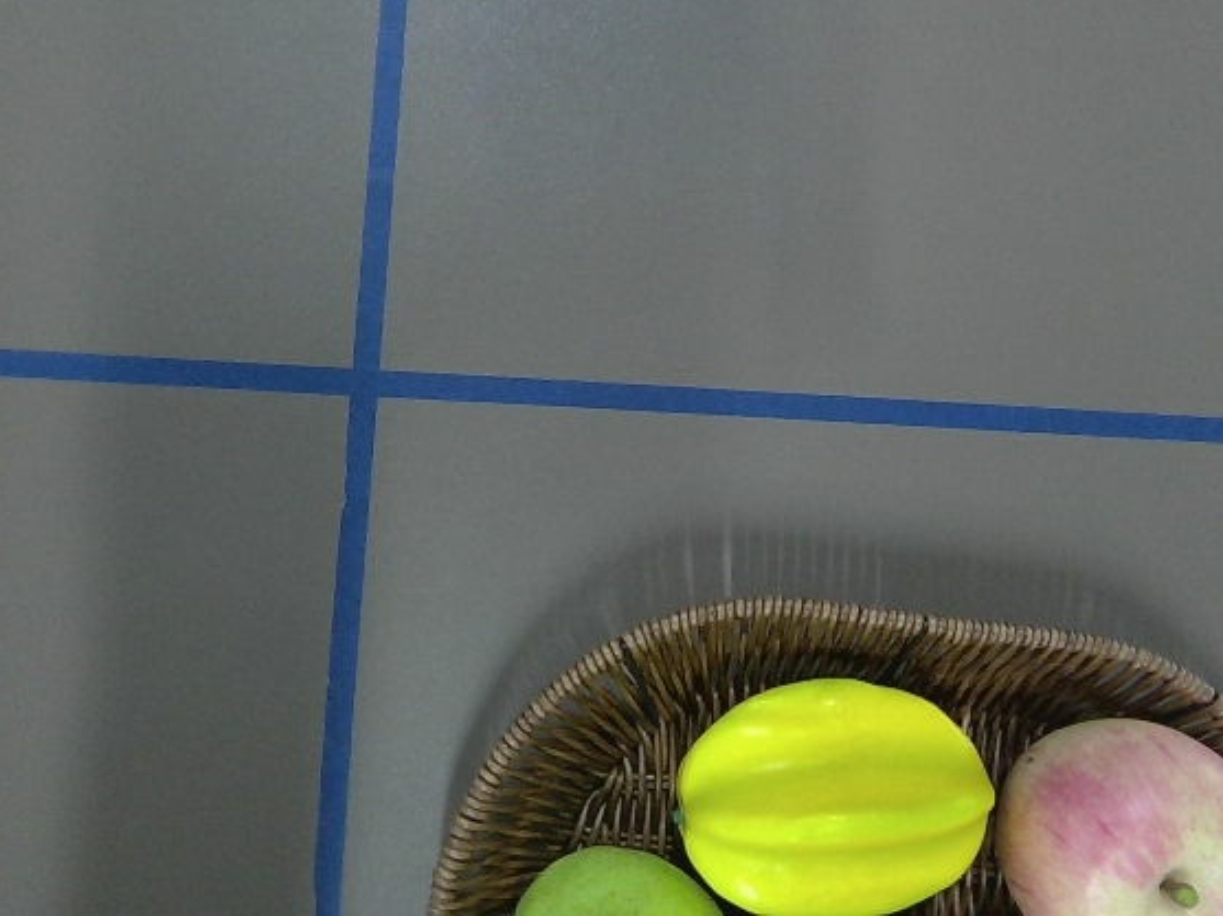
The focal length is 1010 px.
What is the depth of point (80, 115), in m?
0.376
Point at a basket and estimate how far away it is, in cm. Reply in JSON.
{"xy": [609, 730], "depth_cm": 36.1}
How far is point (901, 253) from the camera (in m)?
0.397
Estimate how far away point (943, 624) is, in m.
0.341
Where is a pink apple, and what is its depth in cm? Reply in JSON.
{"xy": [1136, 829], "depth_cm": 30.1}
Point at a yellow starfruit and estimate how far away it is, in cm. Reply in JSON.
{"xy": [833, 796], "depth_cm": 31.9}
